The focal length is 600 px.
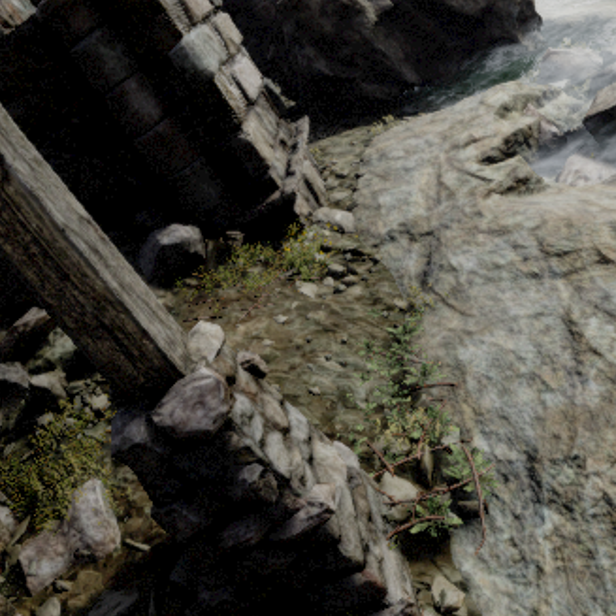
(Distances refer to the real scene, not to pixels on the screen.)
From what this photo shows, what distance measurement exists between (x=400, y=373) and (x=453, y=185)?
2.54 metres

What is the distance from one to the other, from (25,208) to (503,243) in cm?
386

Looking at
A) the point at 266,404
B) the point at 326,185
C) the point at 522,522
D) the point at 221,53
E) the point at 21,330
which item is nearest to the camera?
the point at 266,404

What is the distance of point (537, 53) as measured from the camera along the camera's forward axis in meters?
9.63

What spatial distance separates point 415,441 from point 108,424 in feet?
6.76

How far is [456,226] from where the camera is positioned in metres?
5.57

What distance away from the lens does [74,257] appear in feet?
7.08

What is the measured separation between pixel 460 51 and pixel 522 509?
313 inches

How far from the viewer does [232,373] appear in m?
2.72

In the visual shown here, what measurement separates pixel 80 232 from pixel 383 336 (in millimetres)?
3089

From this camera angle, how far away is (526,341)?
160 inches

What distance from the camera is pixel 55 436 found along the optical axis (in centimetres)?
425

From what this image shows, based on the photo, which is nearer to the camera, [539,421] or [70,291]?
[70,291]

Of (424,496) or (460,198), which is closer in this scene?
(424,496)

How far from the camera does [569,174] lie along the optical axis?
614cm

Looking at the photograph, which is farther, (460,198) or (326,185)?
(326,185)

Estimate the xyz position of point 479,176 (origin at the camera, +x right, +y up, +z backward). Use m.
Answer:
(1.62, 1.32, -6.06)

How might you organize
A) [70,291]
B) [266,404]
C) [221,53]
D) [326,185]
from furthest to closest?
[326,185] → [221,53] → [266,404] → [70,291]

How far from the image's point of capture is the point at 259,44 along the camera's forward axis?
13422 millimetres

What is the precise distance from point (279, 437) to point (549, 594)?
1341 mm

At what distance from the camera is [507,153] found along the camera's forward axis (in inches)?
261

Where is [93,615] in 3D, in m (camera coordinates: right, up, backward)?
(-1.07, -1.49, -3.03)

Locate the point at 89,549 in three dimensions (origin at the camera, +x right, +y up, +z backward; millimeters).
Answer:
(-1207, -1294, -3319)
